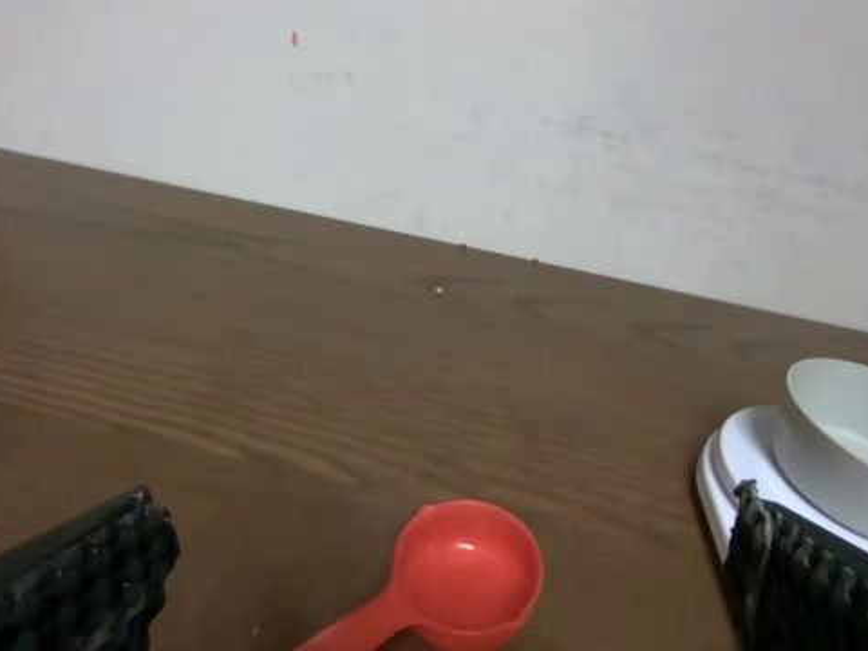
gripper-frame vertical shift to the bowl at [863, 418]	139 mm down
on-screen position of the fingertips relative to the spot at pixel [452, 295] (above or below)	below
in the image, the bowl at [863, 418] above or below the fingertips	above
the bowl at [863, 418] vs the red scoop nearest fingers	the red scoop
